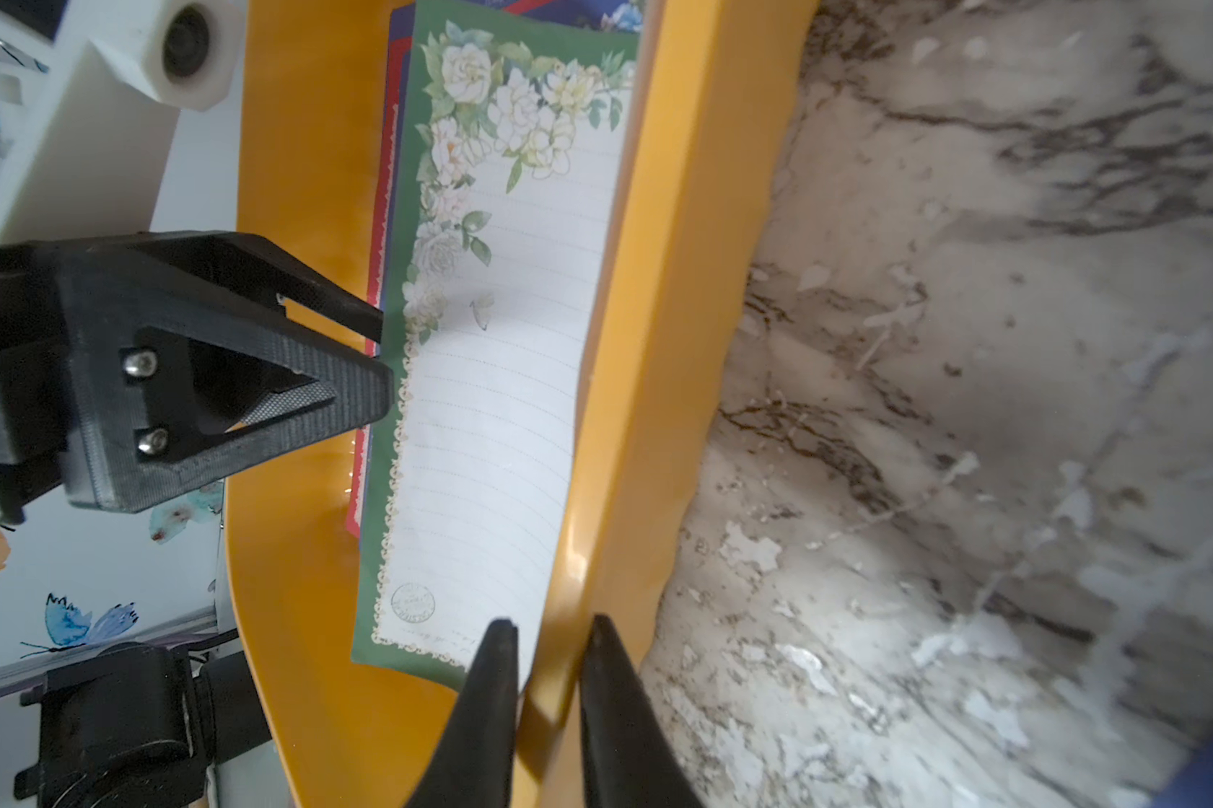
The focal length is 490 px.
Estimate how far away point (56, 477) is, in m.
0.117
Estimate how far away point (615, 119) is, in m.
0.139
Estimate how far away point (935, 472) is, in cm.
10.3
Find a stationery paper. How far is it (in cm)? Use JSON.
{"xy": [516, 106], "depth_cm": 14.4}
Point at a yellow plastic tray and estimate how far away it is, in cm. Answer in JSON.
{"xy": [357, 719], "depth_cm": 21.5}
